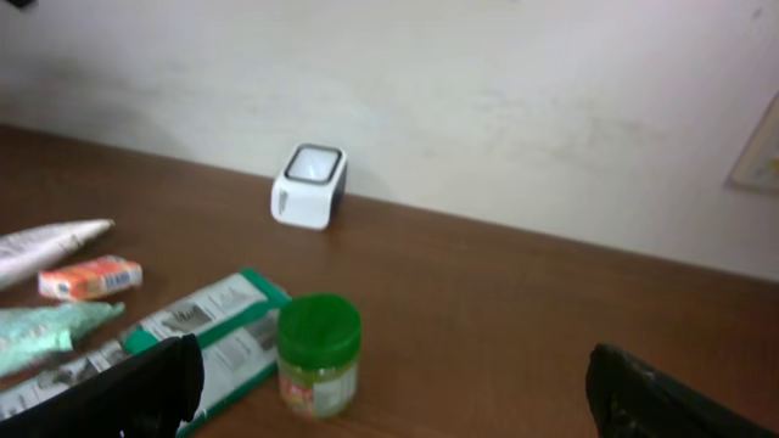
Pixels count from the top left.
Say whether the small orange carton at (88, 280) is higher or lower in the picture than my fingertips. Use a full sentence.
The small orange carton at (88, 280) is higher in the picture.
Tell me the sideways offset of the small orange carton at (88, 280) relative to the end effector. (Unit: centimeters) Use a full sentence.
To line the gripper up with the small orange carton at (88, 280), it needs to move 29.6 centimeters left.
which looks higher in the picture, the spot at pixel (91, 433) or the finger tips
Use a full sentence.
In the picture, the finger tips appear higher than the spot at pixel (91, 433).
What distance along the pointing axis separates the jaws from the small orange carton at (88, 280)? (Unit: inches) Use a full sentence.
Ignoring sideways offset, the small orange carton at (88, 280) is ahead of the fingertips along the gripper's pointing direction by 9.9 inches.
